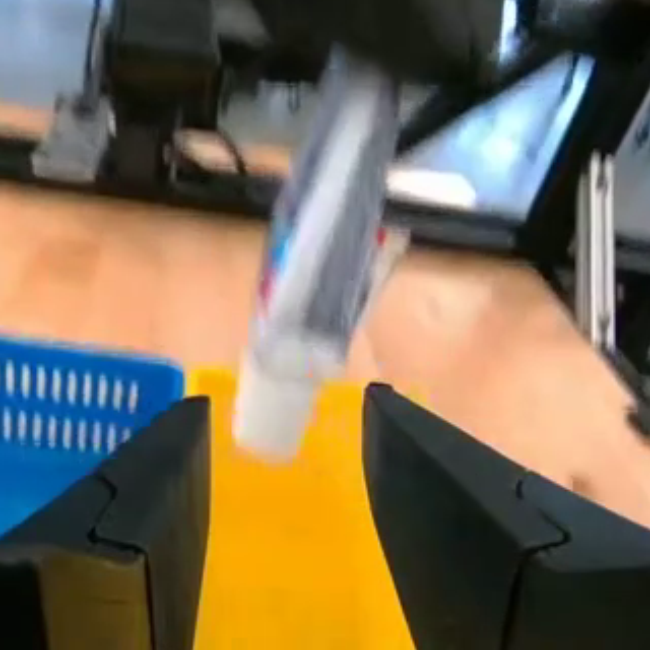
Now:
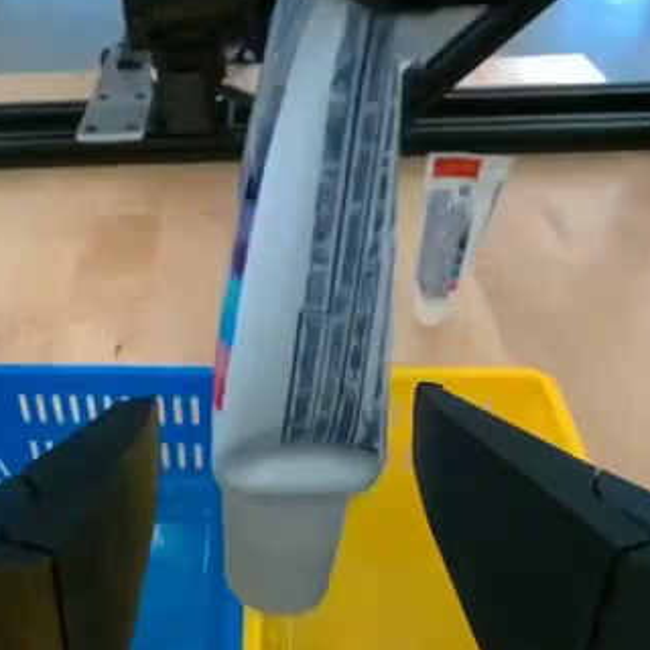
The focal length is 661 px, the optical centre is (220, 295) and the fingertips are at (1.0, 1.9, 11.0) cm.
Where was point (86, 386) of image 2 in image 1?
[42, 360]
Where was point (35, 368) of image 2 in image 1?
out of view
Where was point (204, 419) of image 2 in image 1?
[141, 405]
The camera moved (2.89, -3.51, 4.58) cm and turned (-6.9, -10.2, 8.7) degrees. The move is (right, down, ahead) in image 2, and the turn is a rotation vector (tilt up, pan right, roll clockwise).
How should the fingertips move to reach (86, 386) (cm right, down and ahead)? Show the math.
Same point in image 1: (42, 360)
Lens distortion: small
Without the rotation = (42, 360) rotated by (6.9, 10.2, -8.7) degrees = (169, 296)
Disparity in y = 296 - 386 = -90 px
Pixels from centre = 296 - 295 = 1 px
Depth = (focal length * move down - pixels from centre * move ahead) / disparity = (661 * (-3.51) - 1 * 4.58) / (-90) = (-2320.11 - 4.58) / (-90) = -2324.69 / (-90) = 25.8 cm
Right of the camera = (x - centre x) * depth / focal length = (86 - 220) * 25.8 / 661 = -5.2 cm
Down from the camera = (y - centre y) * depth / focal length = (386 - 295) * 25.8 / 661 = 3.6 cm
Offset = (right, down, depth) - fingertips = (-5.2, 3.6, 25.8) - (1.0, 1.9, 11.0) = (-6.2, 1.7, 14.8) cm
Would closing now pinch that exact spot? no
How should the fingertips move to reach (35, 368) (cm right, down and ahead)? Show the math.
Same point in image 1: out of view, so can't triangulate
Depth by eye ~ 26.2 cm
Right of the camera = (x - centre x) * depth / focal length = (35 - 220) * 26.2 / 661 = -7.3 cm
Down from the camera = (y - centre y) * depth / focal length = (368 - 295) * 26.2 / 661 = 2.9 cm
Offset = (right, down, depth) - fingertips = (-7.3, 2.9, 26.2) - (1.0, 1.9, 11.0) = (-8.3, 1.0, 15.2) cm
Would closing now pinch that exact spot? no
